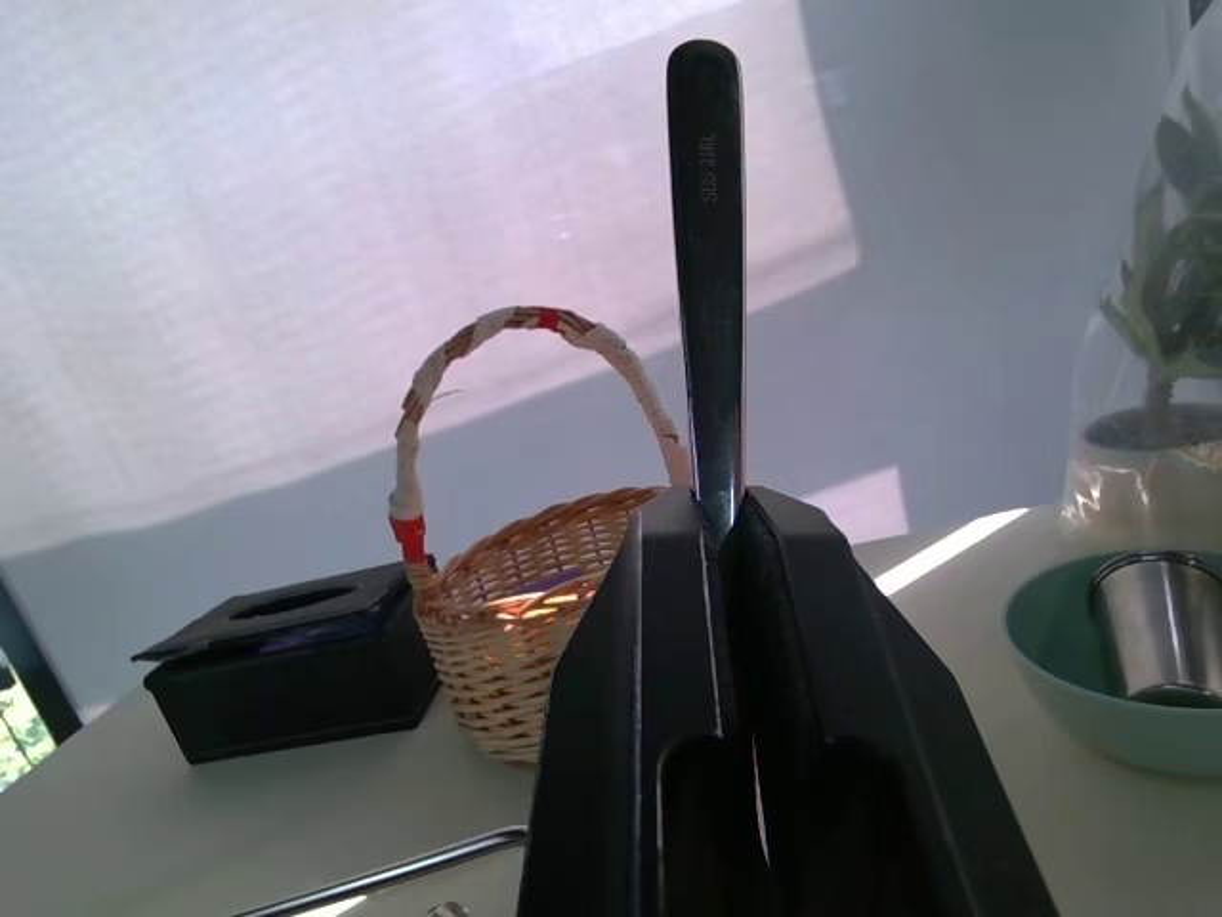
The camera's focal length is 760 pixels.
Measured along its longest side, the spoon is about 5.7 centimeters.
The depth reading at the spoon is 8.8 centimeters.
